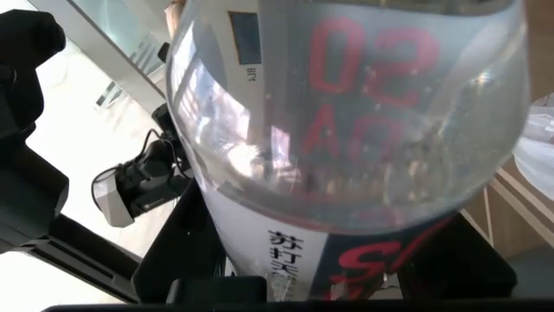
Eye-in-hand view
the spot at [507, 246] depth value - 923 mm
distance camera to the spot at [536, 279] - 893 mm
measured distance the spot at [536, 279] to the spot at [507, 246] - 118 mm
